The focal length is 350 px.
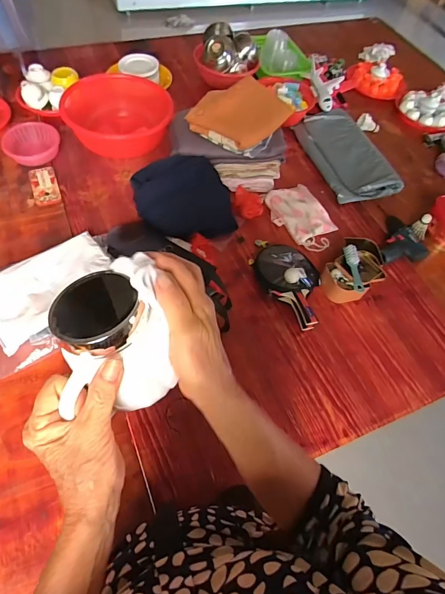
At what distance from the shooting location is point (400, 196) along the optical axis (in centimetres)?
131.3

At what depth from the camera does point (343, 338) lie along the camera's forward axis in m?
0.93

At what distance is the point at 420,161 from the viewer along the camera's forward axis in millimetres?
1372

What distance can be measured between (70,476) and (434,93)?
1.83 metres

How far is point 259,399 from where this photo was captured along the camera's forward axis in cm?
81.8

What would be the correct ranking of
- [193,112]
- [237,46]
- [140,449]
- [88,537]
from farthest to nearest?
1. [237,46]
2. [193,112]
3. [140,449]
4. [88,537]

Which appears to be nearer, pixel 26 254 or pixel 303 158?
pixel 26 254

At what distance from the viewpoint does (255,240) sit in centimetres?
103.7

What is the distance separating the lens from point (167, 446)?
0.72m

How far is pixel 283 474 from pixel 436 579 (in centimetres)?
12.3

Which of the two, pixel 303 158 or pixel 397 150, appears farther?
pixel 397 150

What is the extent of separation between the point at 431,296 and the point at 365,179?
0.46 m

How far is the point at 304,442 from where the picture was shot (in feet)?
2.53

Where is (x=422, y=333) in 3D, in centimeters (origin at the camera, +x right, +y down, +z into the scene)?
(54.4, 10.0, 97.1)

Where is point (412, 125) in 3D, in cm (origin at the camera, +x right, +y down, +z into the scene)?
(73.6, -65.9, 141.9)

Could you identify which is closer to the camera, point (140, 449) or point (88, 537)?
point (88, 537)

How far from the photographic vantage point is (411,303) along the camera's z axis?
40.36 inches

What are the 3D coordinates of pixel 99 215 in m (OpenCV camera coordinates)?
(-0.358, -0.235, 1.033)

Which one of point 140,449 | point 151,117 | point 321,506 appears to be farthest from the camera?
point 151,117

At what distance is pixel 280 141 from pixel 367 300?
531mm

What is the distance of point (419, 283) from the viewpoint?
1.06 metres

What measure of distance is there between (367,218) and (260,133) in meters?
0.42

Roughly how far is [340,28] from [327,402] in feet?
6.40
